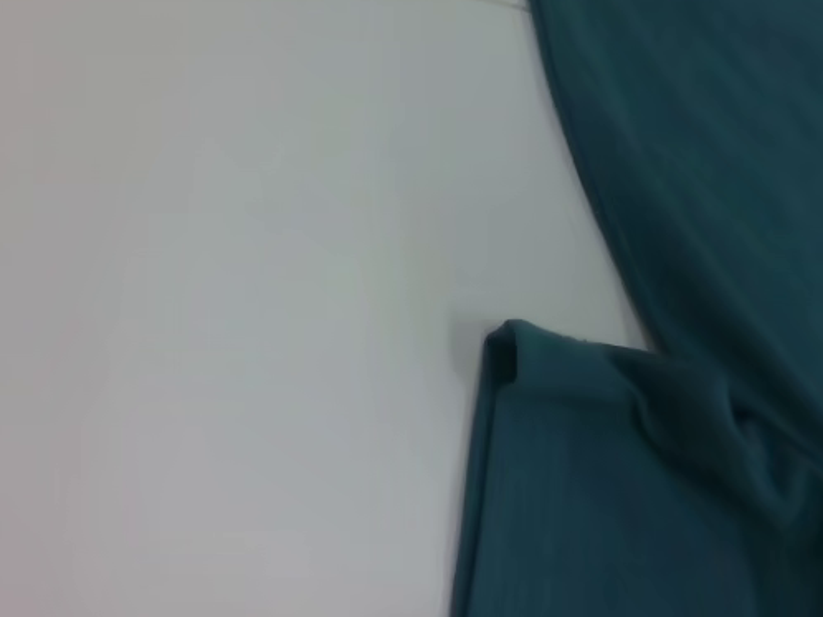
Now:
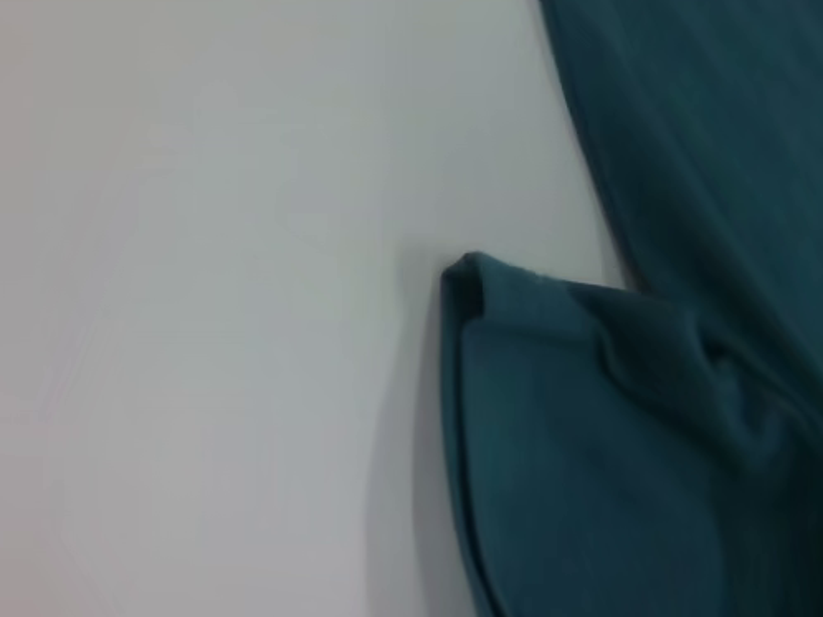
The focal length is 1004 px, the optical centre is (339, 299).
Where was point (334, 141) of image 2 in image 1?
[375, 217]
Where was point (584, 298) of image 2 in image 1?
[619, 361]
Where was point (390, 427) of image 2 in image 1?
[435, 487]
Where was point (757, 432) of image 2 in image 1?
[786, 491]
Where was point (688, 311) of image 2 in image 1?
[715, 375]
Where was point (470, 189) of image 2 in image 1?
[503, 260]
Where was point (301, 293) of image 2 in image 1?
[348, 360]
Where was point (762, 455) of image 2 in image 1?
[792, 513]
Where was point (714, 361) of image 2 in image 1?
[741, 423]
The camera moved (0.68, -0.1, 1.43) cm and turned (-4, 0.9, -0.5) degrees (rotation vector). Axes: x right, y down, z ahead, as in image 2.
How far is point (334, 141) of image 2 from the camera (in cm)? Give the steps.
Match in image 1: (375, 217)
Lens distortion: small
Corrected for the turn = (375, 217) rotated by (4, -0.9, 0.5) degrees = (360, 146)
Shift in x = 360 - 334 = 26 px
Pixels from centre = 360 - 339 = 21 px
Depth = (focal length · move right - pixels from centre · move ahead) / shift = (1004 · 0.68 - 21 · 1.43) / 26 = (682.72 - 30.03) / 26 = 652.69 / 26 = 25.1 cm
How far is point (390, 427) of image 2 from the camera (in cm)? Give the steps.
Match in image 1: (435, 487)
Lens distortion: small
Corrected for the turn = (435, 487) rotated by (4, -0.9, 0.5) degrees = (417, 416)
Shift in x = 417 - 390 = 27 px
Pixels from centre = 417 - 339 = 78 px
Depth = (focal length · move right - pixels from centre · move ahead) / shift = (1004 · 0.68 - 78 · 1.43) / 27 = (682.72 - 111.54) / 27 = 571.18 / 27 = 21.2 cm
